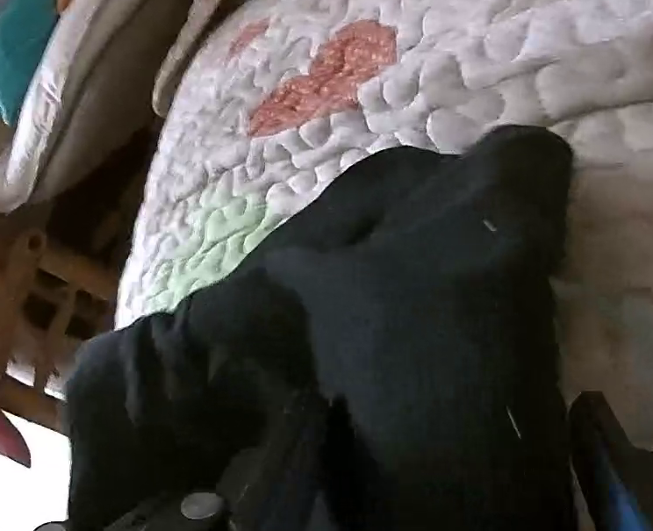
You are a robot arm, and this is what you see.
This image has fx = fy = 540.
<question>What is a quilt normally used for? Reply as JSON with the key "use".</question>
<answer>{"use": "covering a bed and keeping warm"}</answer>
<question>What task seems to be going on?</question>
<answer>Handling or folding cloth</answer>
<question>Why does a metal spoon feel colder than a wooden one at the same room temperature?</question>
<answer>Metal conducts heat away from your hand faster than wood does.</answer>
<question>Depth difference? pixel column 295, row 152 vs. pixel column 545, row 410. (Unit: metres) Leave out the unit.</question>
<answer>0.152</answer>
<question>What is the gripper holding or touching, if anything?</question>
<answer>Dark fabric</answer>
